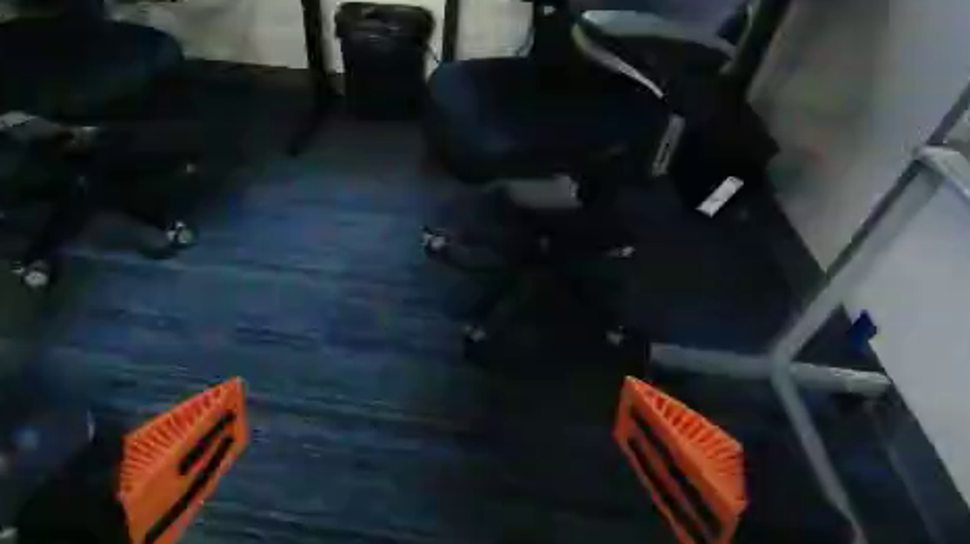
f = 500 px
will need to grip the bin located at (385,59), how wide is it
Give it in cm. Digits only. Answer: 33.0
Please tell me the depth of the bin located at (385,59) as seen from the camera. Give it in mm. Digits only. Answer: 1926
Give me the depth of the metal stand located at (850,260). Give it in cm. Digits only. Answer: 90.2
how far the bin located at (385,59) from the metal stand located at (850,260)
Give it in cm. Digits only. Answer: 160.8
